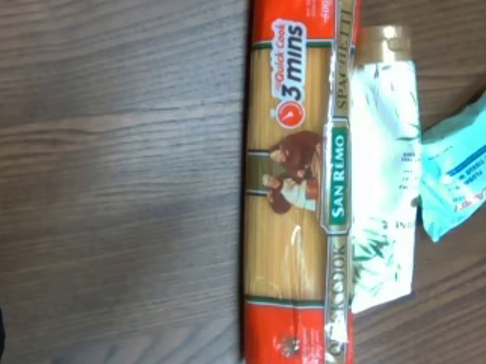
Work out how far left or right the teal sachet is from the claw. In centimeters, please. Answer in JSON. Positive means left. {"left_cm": -17.9}
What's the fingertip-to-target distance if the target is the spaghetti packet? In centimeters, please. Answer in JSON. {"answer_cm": 24.5}
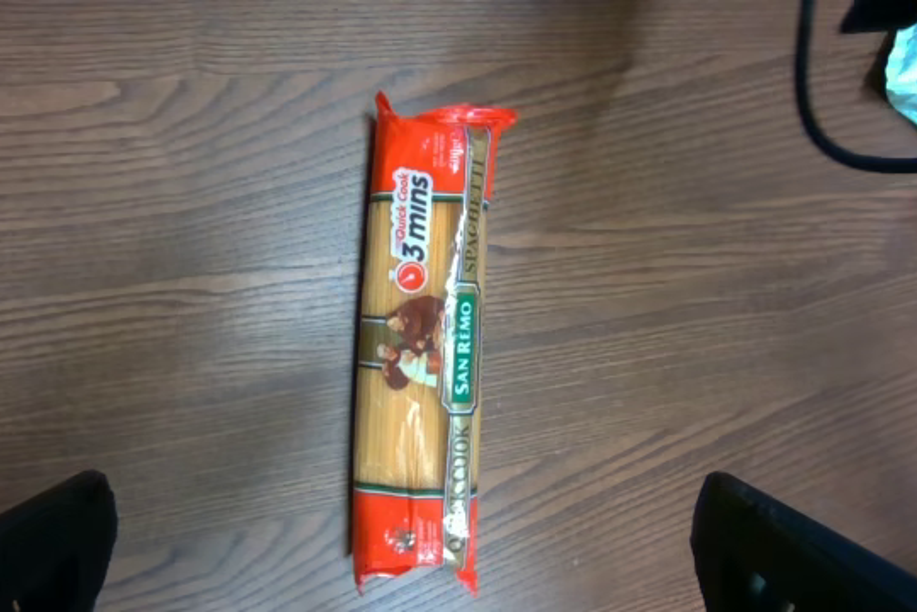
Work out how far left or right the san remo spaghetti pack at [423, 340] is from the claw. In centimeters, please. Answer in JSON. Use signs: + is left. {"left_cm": -1.8}
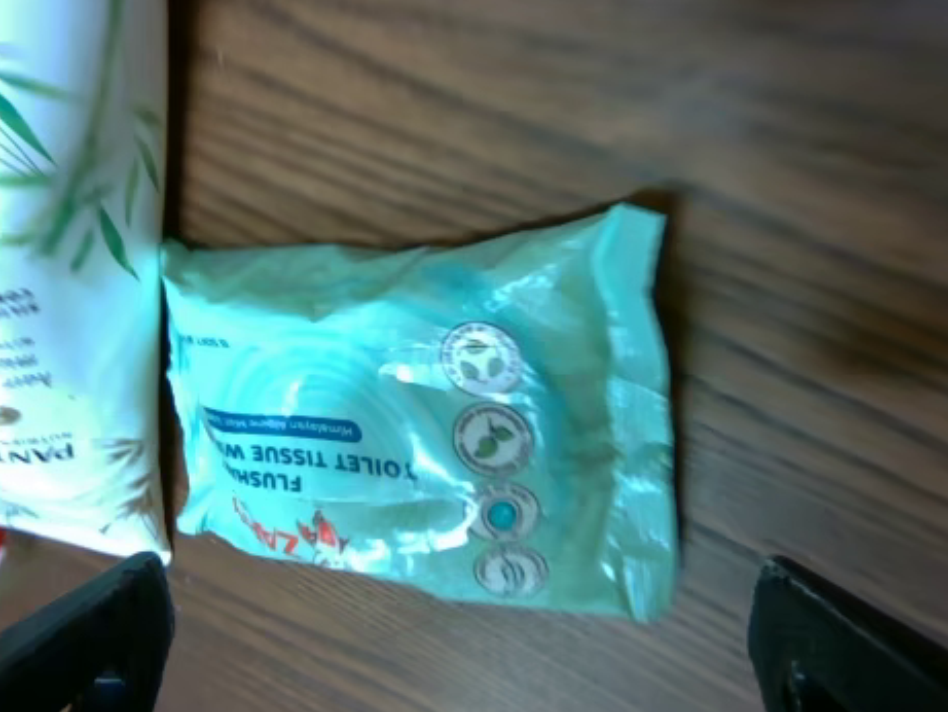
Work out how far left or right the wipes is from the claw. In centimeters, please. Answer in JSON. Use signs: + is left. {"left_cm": 0.7}
